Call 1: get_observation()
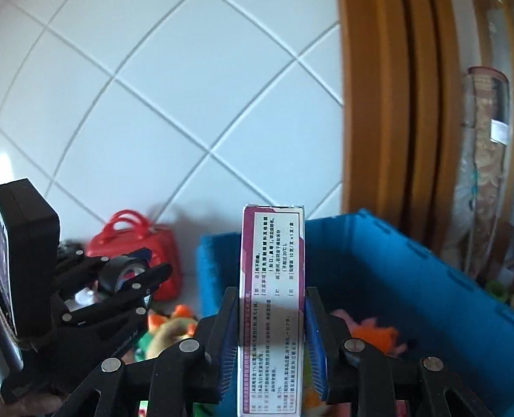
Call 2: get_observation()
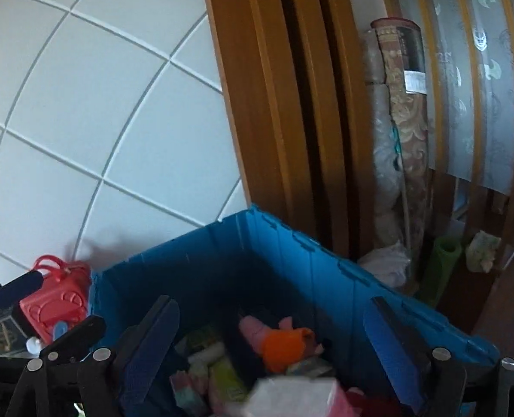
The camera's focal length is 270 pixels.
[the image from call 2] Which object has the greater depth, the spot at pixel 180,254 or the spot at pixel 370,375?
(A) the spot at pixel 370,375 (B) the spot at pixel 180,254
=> B
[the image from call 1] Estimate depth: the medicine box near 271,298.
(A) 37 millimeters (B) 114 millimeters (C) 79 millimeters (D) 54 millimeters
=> B
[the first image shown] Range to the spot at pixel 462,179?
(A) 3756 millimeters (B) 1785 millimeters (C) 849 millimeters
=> C
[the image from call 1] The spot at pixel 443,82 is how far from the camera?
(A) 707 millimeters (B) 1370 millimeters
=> A
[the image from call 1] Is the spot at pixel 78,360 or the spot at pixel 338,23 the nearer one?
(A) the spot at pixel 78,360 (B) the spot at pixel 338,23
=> A
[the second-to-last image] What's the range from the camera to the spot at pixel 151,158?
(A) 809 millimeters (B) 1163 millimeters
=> A
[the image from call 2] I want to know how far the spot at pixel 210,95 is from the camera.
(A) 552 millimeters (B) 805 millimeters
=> B
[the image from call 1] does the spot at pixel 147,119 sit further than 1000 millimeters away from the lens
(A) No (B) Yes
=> A
